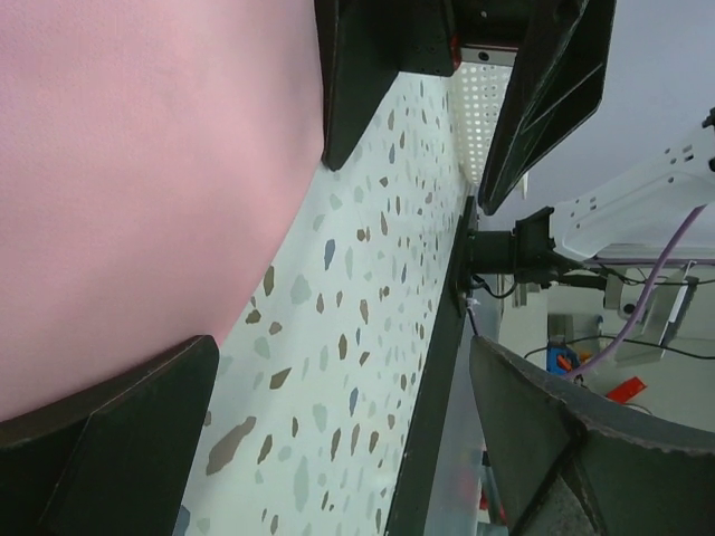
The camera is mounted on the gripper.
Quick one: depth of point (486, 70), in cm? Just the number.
51.9
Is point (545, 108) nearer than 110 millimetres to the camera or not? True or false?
False
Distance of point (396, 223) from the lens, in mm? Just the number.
359
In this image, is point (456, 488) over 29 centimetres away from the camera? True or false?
True
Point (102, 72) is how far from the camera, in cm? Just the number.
11.8
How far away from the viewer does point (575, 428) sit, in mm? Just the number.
76
